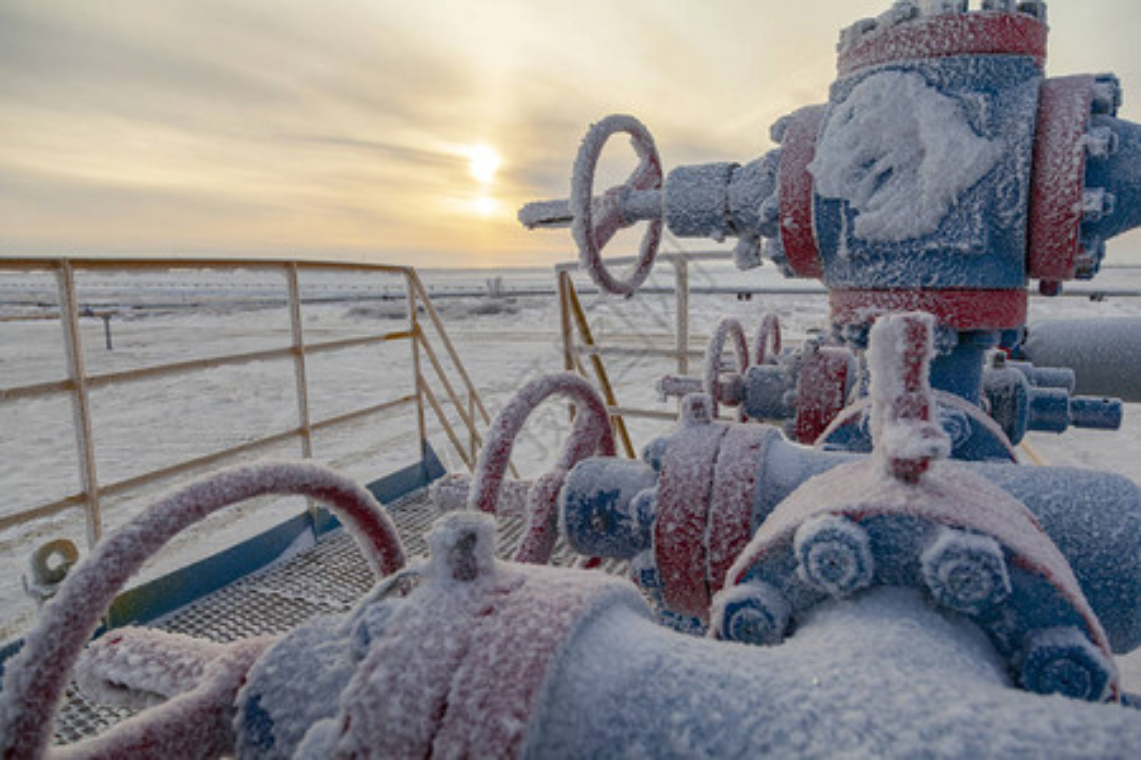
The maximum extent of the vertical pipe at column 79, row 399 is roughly 1.00 m.
